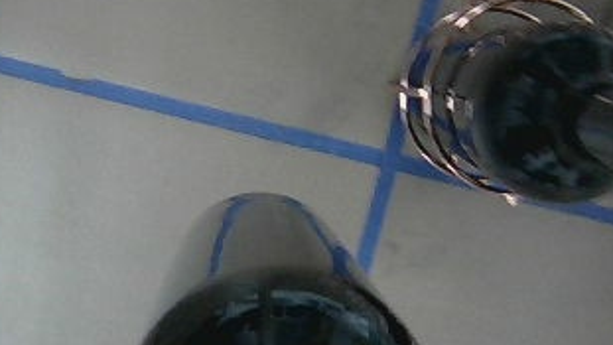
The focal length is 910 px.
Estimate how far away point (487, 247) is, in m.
0.519
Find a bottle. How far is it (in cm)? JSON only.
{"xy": [552, 107], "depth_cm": 33.2}
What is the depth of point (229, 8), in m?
0.503
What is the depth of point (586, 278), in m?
0.521
